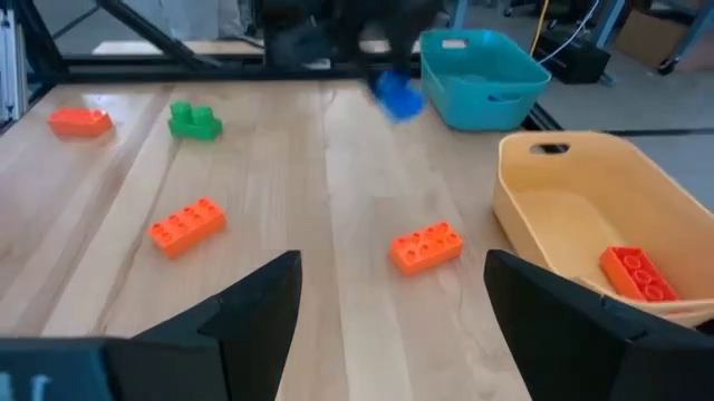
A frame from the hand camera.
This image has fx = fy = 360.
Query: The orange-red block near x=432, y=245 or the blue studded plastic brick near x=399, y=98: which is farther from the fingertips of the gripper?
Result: The blue studded plastic brick.
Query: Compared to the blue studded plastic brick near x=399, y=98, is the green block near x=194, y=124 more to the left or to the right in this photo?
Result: Left.
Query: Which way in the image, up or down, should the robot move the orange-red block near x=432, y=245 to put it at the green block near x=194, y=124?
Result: Up.
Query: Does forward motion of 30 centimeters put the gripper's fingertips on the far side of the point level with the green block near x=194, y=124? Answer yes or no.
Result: No.
